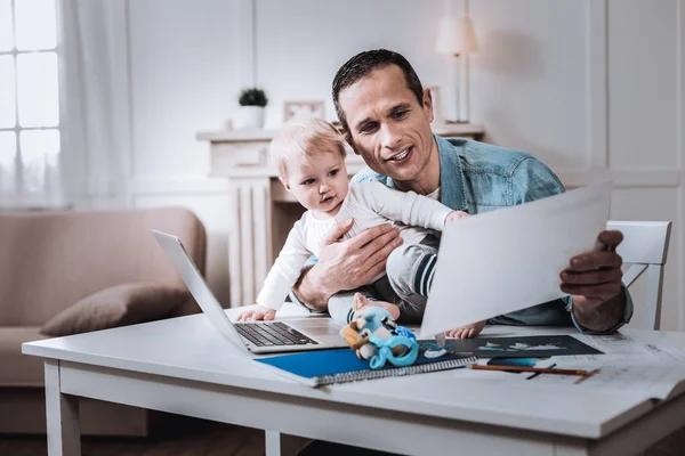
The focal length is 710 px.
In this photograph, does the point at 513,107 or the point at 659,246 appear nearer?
the point at 659,246

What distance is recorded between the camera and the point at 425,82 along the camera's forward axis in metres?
3.47

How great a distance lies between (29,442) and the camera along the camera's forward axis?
2.53 meters

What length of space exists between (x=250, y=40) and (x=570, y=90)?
1637 mm

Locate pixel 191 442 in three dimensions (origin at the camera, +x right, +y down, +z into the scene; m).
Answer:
(-0.52, 0.75, 2.44)

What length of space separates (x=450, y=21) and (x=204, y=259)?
5.06 ft

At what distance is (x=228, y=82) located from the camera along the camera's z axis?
12.3ft

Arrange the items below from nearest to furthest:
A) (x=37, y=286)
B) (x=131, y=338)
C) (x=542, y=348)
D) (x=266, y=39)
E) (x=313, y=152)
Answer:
(x=542, y=348)
(x=131, y=338)
(x=313, y=152)
(x=37, y=286)
(x=266, y=39)

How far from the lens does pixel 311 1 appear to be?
362 centimetres

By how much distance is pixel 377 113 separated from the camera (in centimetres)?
138

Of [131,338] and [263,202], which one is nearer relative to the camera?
[131,338]

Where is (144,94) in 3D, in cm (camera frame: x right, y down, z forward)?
(-109, -74, 387)

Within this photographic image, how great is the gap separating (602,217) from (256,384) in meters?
0.49

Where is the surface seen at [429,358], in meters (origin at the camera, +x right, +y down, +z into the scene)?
(0.12, 0.18, 0.95)

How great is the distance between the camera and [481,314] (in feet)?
2.95

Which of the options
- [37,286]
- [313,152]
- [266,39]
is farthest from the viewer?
[266,39]

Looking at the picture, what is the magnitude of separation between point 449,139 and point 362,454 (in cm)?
84

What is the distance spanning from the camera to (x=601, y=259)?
93cm

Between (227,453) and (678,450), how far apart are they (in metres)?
1.44

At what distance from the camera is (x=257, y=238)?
10.6 ft

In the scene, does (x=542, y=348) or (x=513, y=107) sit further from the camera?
(x=513, y=107)

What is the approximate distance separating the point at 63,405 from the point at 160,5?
306 centimetres

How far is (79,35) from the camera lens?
3.86 metres
